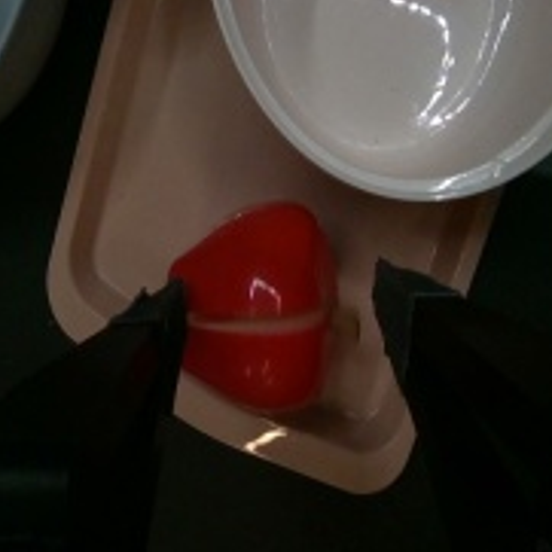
Between the point at (382,455) and the plate seen at (129,138), the distance is 137 millimeters.
Between the point at (184,394) and the white bowl seen at (428,65), the distance is 135 millimeters.
The plate seen at (129,138) is at a depth of 188 millimeters.
